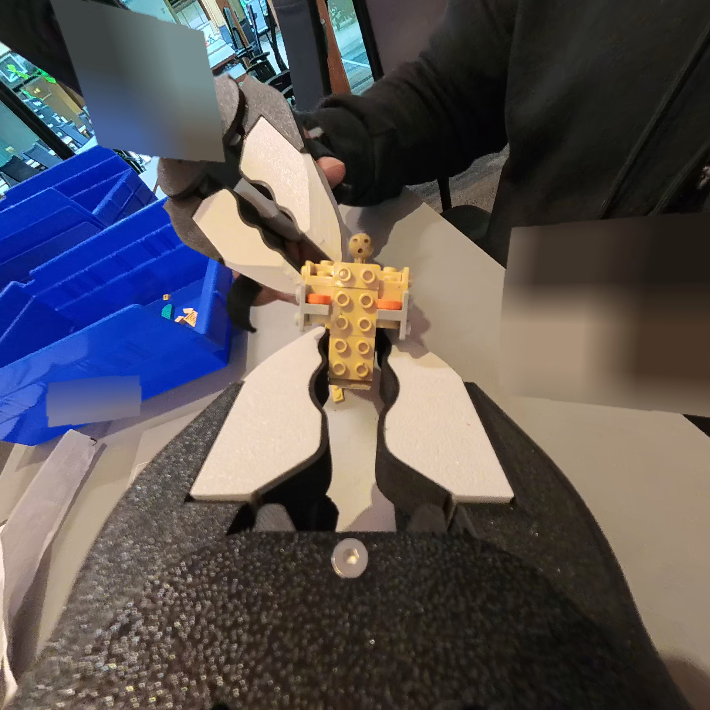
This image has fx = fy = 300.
The camera is separated from the surface at <317, 205> by 134 millimeters.
The depth of the surface at <550, 141> is 231 millimeters.
Depth-wise, of the surface at <92, 493> and the surface at <318, 28>, the nearer is the surface at <92, 493>.
Comparing the surface at <345, 539> and the surface at <329, 301>, the smaller distance from the camera belongs to the surface at <345, 539>.
